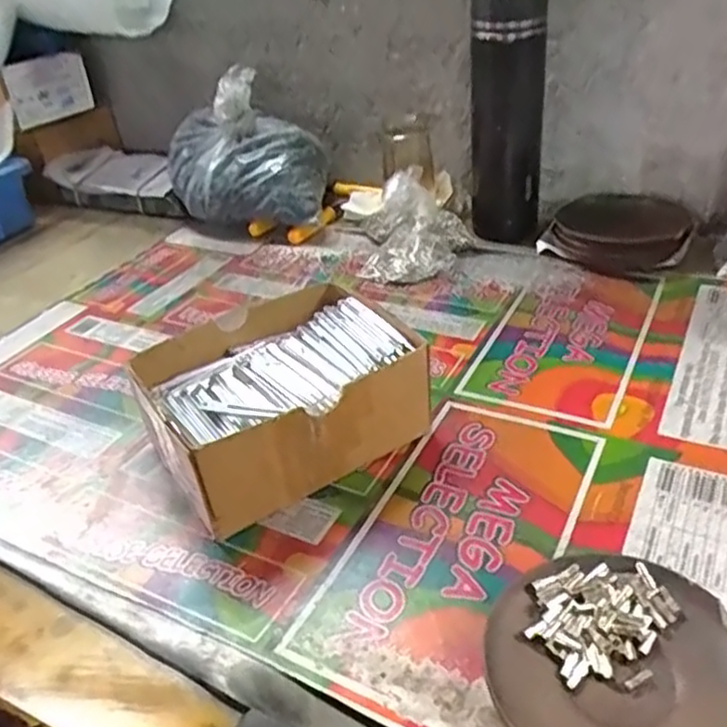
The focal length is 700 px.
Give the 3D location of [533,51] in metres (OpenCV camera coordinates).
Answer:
(0.146, -0.267, 0.601)

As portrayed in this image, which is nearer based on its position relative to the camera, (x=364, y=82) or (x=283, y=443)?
(x=283, y=443)

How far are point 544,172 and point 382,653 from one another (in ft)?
1.72

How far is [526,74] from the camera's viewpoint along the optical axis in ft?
2.00

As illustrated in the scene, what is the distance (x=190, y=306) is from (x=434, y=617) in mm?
380

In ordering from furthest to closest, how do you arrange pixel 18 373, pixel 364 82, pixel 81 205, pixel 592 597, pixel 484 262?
pixel 81 205, pixel 364 82, pixel 484 262, pixel 18 373, pixel 592 597

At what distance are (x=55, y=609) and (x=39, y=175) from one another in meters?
0.57

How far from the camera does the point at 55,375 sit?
0.55 meters

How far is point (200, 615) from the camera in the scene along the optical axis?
1.174ft

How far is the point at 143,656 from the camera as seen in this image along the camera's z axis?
34.2 centimetres

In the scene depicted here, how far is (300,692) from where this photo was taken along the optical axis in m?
0.32

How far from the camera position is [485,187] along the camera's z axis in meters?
0.68

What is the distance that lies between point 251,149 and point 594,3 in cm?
33.9

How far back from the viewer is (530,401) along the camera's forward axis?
1.584 feet

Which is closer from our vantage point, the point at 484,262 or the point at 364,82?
the point at 484,262

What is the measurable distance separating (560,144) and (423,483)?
0.41m

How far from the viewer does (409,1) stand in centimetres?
68.1

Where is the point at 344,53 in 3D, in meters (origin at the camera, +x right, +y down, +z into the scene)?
(-0.020, -0.321, 0.727)

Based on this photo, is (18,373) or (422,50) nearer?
(18,373)

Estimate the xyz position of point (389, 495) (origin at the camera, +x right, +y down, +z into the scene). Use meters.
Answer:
(0.016, 0.079, 0.422)

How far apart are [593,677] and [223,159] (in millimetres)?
585

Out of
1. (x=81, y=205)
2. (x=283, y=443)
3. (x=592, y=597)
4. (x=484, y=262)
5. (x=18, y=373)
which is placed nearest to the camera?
(x=592, y=597)

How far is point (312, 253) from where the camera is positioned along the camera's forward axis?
69.9 cm
